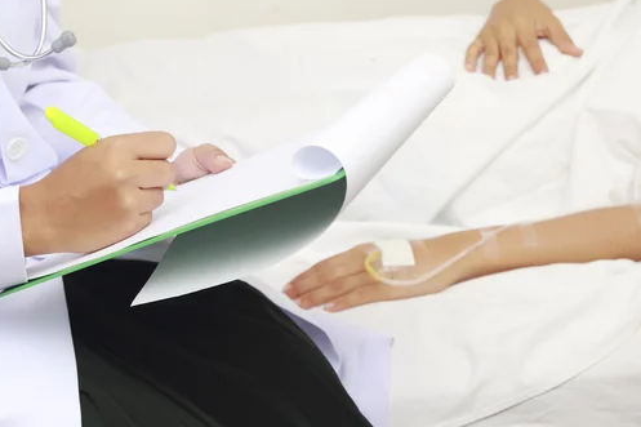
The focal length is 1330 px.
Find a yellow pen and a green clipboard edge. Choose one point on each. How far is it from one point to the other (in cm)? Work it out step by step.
Yellow pen: pixel (75, 129), depth ≈ 114.4 cm
Green clipboard edge: pixel (179, 231), depth ≈ 98.7 cm
Gap in the image plane ≈ 12.7 cm
Depth gap = 114.4 - 98.7 = 15.7 cm
Total distance = √(gap in the image plane² + depth gap²) = √(12.7² + 15.7²) = 20.2 cm
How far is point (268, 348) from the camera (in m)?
1.219
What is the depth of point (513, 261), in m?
1.464
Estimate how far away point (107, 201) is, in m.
1.062
